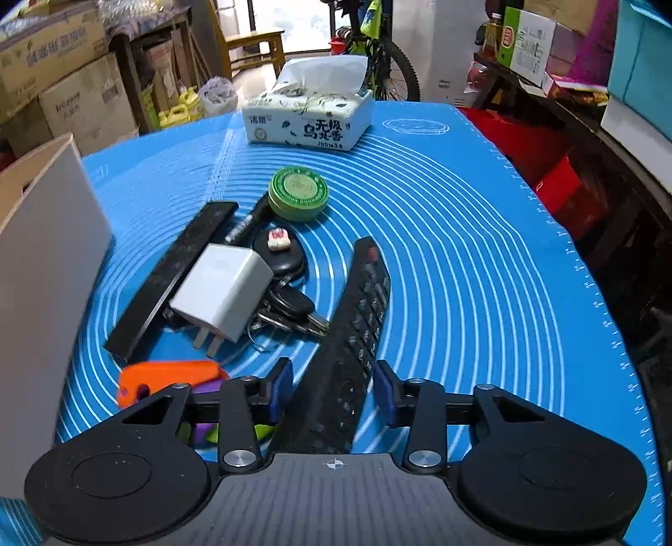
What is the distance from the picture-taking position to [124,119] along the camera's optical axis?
0.804 meters

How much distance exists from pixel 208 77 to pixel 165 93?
59.7 cm

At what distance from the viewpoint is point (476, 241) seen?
0.235 metres

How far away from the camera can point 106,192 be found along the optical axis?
0.313 meters

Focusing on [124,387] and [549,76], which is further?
[549,76]

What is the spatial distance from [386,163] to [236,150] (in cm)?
17.8

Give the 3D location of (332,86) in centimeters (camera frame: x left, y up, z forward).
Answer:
(0.2, 22.9, 29.1)

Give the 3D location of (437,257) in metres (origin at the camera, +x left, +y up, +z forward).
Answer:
(-0.077, 0.028, 0.227)

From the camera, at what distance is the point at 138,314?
18.9cm

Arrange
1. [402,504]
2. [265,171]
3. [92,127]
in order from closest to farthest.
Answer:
[402,504] < [265,171] < [92,127]

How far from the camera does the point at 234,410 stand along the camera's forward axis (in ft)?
0.252

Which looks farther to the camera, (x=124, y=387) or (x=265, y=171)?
(x=265, y=171)

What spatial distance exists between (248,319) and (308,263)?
66mm

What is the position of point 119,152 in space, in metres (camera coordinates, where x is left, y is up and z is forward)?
(0.348, 0.231, 0.382)

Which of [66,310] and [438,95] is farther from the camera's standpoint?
[438,95]

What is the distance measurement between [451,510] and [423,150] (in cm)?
35.4

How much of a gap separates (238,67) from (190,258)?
192.3cm

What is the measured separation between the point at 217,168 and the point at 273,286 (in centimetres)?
20.5

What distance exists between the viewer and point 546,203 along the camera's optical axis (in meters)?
0.613

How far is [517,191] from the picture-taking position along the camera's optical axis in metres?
0.279

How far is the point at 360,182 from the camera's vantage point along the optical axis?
0.285m

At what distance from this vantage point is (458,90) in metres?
1.026

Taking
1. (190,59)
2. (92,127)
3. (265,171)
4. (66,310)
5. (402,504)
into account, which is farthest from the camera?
(190,59)
